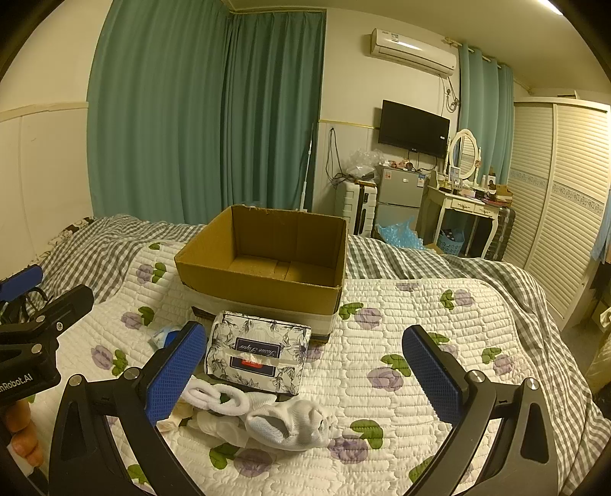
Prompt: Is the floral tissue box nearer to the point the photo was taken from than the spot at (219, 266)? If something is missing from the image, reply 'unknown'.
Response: Yes

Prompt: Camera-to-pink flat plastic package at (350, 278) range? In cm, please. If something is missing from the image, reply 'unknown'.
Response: unknown

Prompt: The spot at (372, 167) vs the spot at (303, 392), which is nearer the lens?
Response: The spot at (303, 392)

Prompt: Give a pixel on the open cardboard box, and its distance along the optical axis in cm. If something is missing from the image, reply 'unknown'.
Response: (267, 263), 45.4 centimetres

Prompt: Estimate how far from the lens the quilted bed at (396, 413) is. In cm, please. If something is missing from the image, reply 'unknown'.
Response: About 22.4 centimetres

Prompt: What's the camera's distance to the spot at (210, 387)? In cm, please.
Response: About 20.1 centimetres

